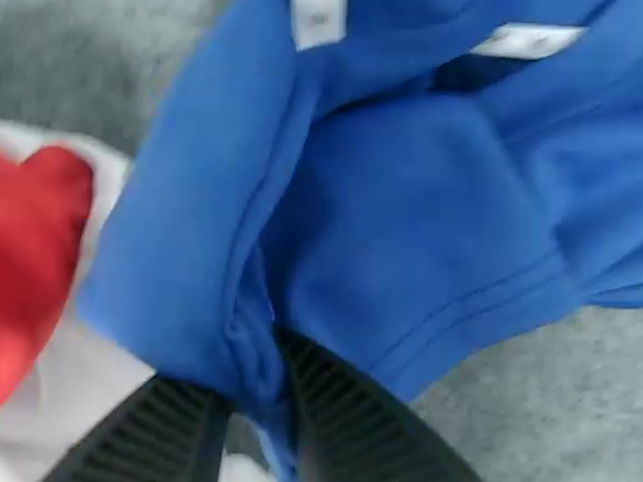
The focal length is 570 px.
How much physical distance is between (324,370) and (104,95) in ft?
0.477

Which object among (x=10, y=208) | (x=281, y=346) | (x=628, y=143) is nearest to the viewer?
(x=281, y=346)

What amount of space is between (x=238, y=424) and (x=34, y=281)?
118mm

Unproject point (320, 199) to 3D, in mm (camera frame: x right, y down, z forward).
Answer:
(0, -12, 159)

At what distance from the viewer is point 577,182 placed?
17.2 centimetres

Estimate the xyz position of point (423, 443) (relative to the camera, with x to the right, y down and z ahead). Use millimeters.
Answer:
(16, 32, 92)

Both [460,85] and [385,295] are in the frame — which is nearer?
[385,295]

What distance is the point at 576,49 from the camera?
0.560ft

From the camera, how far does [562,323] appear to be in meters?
0.230

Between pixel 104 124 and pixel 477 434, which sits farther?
pixel 477 434

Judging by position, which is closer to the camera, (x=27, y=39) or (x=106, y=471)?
(x=106, y=471)

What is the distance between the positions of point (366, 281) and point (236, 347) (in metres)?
0.055

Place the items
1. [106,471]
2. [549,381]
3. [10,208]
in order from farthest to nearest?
[549,381], [10,208], [106,471]

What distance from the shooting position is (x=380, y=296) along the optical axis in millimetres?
158

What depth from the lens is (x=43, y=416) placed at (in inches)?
6.92

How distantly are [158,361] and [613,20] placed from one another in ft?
0.515

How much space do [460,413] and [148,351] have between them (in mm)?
167

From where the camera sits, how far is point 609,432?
9.52 inches

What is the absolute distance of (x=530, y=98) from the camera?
172mm

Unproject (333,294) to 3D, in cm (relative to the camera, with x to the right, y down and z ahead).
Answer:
(0.3, 1.4, 15.5)

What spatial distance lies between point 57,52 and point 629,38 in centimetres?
18.8

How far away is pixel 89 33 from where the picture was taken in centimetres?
20.1

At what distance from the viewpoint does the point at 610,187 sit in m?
0.172
